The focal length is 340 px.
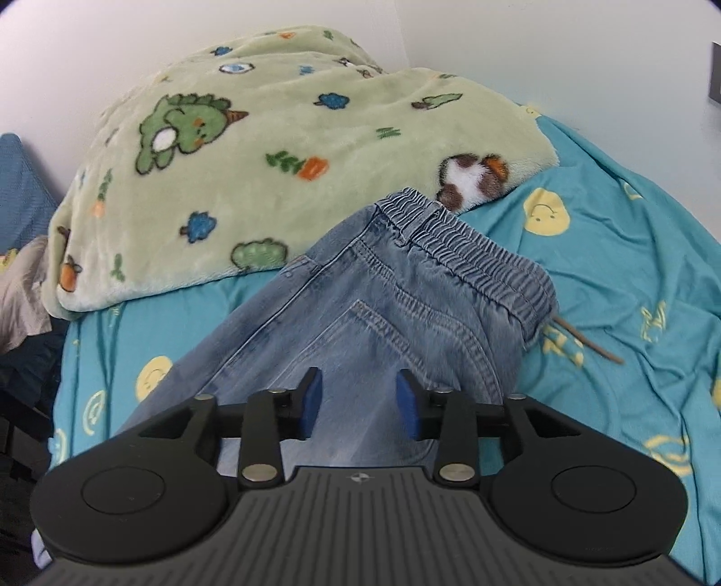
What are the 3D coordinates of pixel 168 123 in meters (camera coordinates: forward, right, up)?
(0.414, -0.302, 0.268)

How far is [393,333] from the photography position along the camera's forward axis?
0.255m

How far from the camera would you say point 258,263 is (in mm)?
377

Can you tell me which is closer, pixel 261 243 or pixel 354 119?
pixel 261 243

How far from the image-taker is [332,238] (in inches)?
12.06

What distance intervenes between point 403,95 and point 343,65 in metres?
0.214

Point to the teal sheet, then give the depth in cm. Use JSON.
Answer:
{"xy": [622, 280], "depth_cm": 25.2}

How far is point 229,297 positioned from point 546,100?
63.4cm

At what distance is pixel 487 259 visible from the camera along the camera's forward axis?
0.243m

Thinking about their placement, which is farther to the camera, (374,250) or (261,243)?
(261,243)

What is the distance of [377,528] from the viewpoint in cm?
4.0

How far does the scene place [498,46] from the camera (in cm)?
51.2

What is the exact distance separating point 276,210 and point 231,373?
0.662 ft

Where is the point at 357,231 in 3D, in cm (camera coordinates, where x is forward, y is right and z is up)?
(30.9, -0.4, 5.9)

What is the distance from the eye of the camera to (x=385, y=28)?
2.554 feet

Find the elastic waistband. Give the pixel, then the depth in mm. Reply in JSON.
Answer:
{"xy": [455, 253], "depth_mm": 260}

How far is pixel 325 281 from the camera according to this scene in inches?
11.85

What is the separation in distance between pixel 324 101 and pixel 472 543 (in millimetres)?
537
